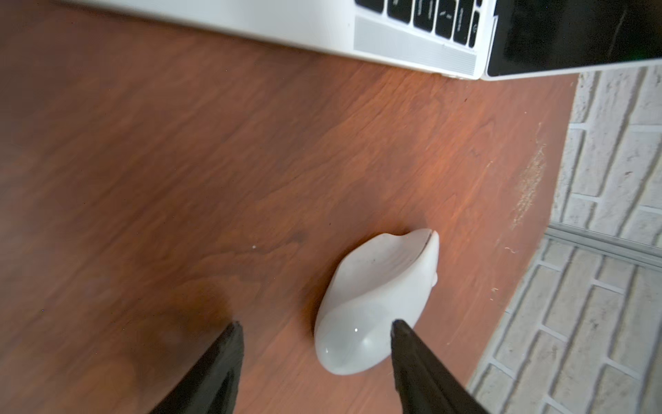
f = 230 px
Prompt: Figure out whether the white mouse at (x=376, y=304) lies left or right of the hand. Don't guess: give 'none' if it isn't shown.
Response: right

